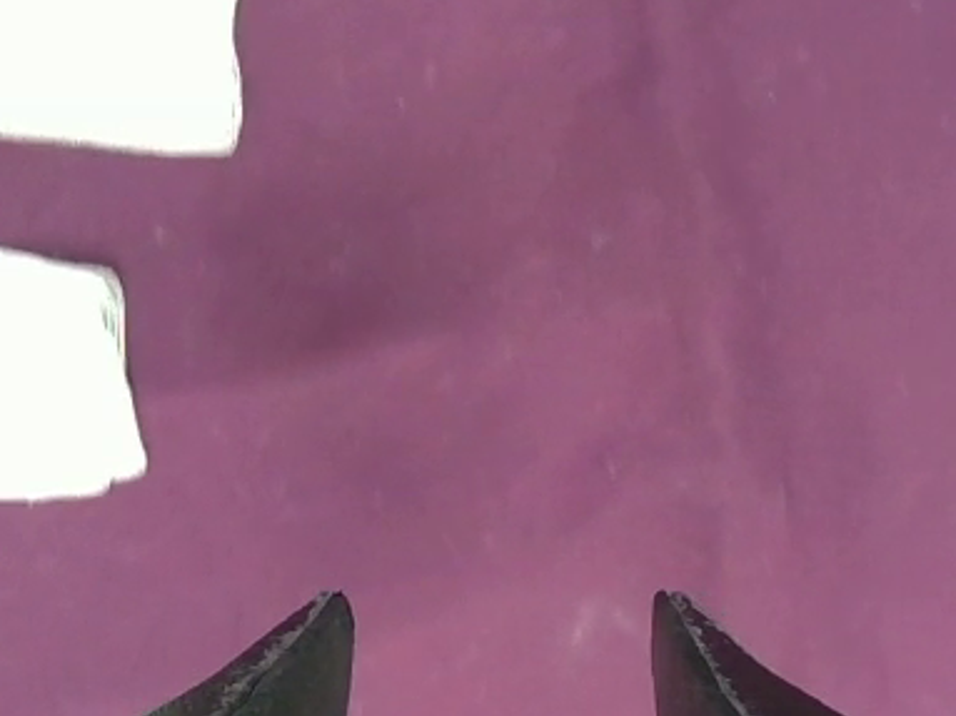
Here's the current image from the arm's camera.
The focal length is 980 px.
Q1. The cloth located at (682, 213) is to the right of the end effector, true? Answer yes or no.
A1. Yes.

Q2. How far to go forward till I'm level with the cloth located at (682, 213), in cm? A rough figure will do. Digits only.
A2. 9

